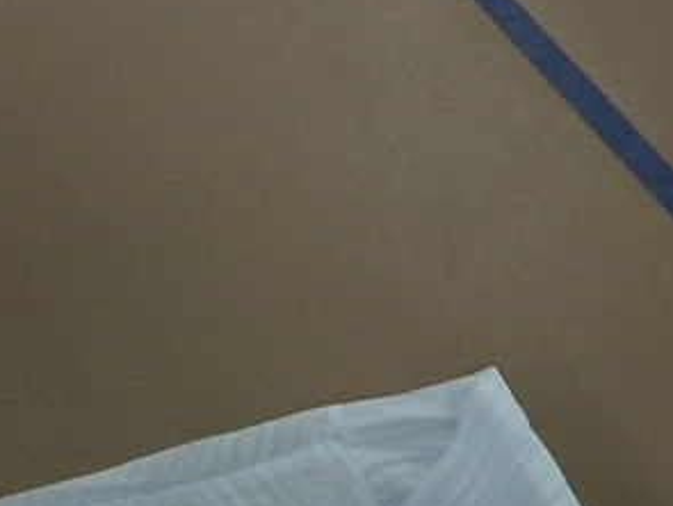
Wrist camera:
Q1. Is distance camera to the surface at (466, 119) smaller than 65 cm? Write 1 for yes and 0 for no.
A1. 1

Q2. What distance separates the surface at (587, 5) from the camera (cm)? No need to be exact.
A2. Approx. 33 cm.

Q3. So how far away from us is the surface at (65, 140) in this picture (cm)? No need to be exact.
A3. Approx. 37 cm.

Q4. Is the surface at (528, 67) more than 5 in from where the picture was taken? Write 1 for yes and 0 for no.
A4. 1

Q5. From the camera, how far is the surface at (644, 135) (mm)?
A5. Approx. 316 mm.

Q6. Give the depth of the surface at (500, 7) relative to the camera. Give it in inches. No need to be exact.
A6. Approx. 14 in.

